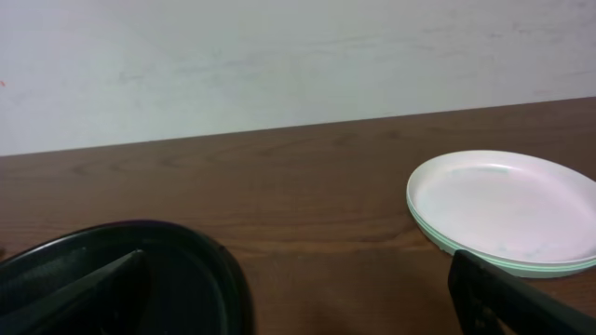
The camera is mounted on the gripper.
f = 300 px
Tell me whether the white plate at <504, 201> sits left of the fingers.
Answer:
no
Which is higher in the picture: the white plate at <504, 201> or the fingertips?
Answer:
the white plate at <504, 201>
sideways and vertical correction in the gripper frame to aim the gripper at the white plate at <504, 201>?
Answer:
0.23 meters right, then 0.10 meters down
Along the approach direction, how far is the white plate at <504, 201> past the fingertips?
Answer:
0.21 meters
